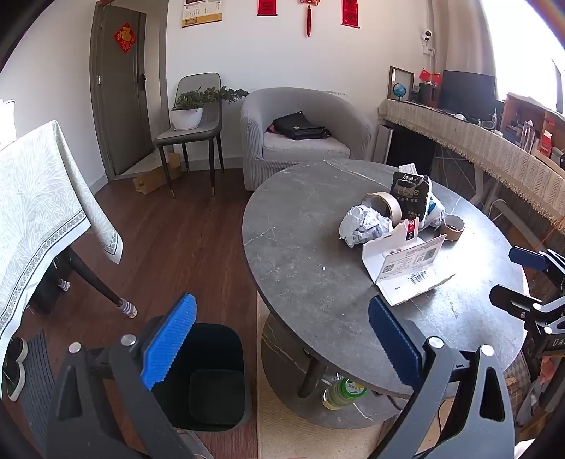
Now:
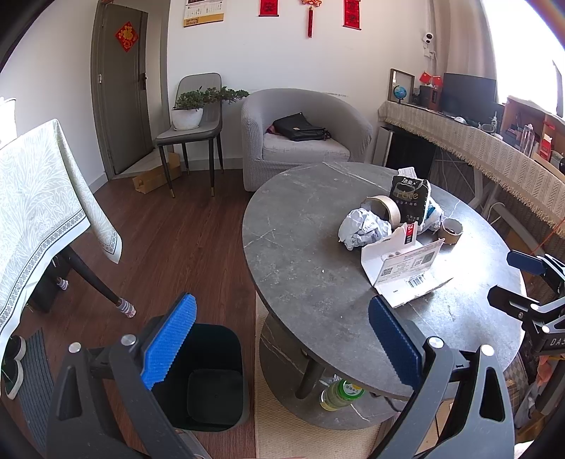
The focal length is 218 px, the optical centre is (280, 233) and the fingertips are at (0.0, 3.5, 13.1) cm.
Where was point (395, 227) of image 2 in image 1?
[396, 223]
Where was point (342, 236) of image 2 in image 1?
[342, 233]
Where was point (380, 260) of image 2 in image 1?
[381, 256]
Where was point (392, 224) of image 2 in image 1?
[393, 221]
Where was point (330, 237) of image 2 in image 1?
[331, 235]
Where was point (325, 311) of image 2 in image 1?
[326, 308]
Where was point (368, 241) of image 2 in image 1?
[369, 238]
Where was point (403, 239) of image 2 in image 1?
[404, 236]
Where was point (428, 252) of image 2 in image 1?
[429, 249]
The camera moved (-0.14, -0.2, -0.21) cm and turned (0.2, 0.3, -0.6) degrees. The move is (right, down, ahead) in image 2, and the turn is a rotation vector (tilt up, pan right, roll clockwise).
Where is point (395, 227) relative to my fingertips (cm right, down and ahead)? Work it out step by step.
Same point in image 1: (396, 223)
Lens distortion: too large to triangulate
Depth ≈ 23.4 cm
Right of the camera ≈ 13.8 cm
Down from the camera ≈ -0.8 cm
From the fingertips = (right, down, depth) - fingertips = (13.8, -0.8, 23.4) - (0.0, 3.5, 13.1) = (13.8, -4.3, 10.3) cm
Is that point where the fingertips would close? no
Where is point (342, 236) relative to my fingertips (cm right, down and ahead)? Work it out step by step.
Same point in image 1: (342, 233)
Lens distortion: small
Corrected for the turn = (342, 233) rotated by (-0.2, -0.3, 0.6) degrees = (341, 234)
Shift in y = 234 - 236 = -2 px, too small to triangulate
Depth ≈ 23.6 cm
Right of the camera ≈ 6.9 cm
Down from the camera ≈ 0.2 cm
From the fingertips = (right, down, depth) - fingertips = (6.9, 0.2, 23.6) - (0.0, 3.5, 13.1) = (6.9, -3.3, 10.5) cm
Is that point where the fingertips would close? no
